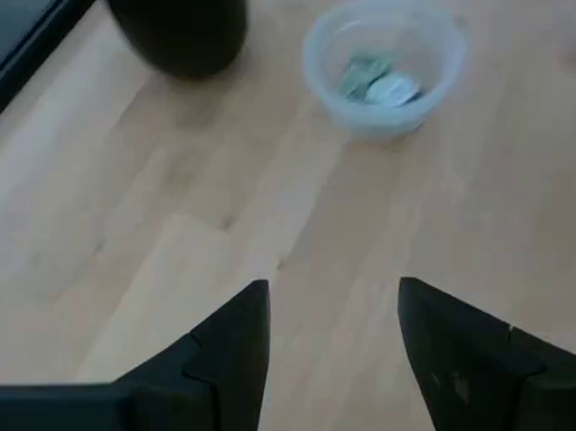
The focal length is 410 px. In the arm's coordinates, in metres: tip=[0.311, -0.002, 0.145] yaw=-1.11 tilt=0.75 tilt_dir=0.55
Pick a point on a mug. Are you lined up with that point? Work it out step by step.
Mug: pixel (177, 27)
Going straight down, the gripper lands at: (332, 347)
Error right in the image ≈ -0.100 m
Error up in the image ≈ 0.208 m
Image right, in the arm's axes = (cos(yaw), sin(yaw)) = (cos(-1.11), sin(-1.11)) = (0.445, -0.896)
Image up, in the arm's axes = (-sin(yaw), cos(yaw)) = (0.896, 0.445)
Move = error right × image right + error up × image up = -0.100 × (0.445, -0.896) + 0.208 × (0.896, 0.445) = (0.142, 0.182) m
Target = tip + move = (0.311, -0.002) + (0.142, 0.182) = (0.453, 0.180) m
Distance to move = √(0.142² + 0.182²) = 0.231 m
Lined up (within 0.02 m)? 0.231 ≥ 0.02, so no
